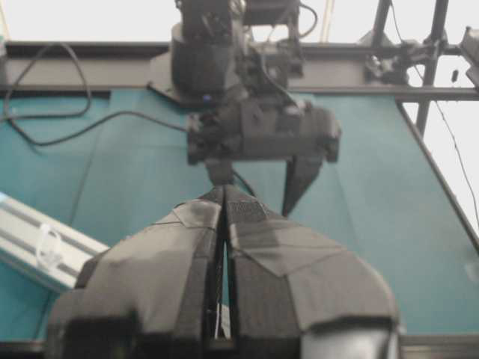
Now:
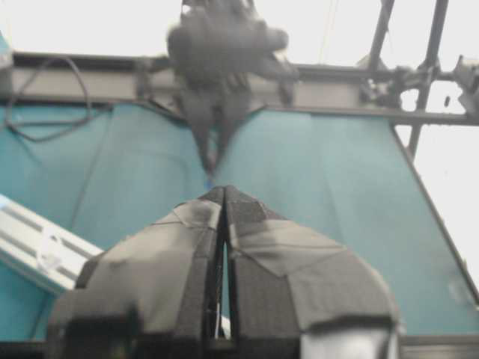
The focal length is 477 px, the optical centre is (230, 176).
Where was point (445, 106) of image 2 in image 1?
[453, 81]
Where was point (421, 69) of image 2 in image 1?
[427, 43]
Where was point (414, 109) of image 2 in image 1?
[421, 85]
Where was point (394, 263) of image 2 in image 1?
[407, 245]
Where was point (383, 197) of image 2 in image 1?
[393, 177]
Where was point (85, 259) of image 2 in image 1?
[86, 255]
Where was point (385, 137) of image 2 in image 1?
[393, 115]
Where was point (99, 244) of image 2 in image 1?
[100, 239]
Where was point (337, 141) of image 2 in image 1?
[343, 121]
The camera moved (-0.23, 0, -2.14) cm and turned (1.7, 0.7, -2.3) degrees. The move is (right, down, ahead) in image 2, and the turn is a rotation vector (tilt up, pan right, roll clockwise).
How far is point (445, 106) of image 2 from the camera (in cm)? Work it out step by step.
Same point in image 1: (453, 81)
Lens distortion: small
Without the rotation = (453, 81) rotated by (-1.7, -0.7, 2.3) degrees = (448, 105)
Shift in x = 448 - 445 = 3 px, too small to triangulate
Depth by eye ≈ 87.5 cm
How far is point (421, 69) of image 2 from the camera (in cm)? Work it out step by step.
Same point in image 1: (427, 43)
Lens distortion: small
Without the rotation = (427, 43) rotated by (-1.7, -0.7, 2.3) degrees = (424, 67)
Shift in x = 424 - 421 = 3 px, too small to triangulate
Depth by eye ≈ 84.5 cm
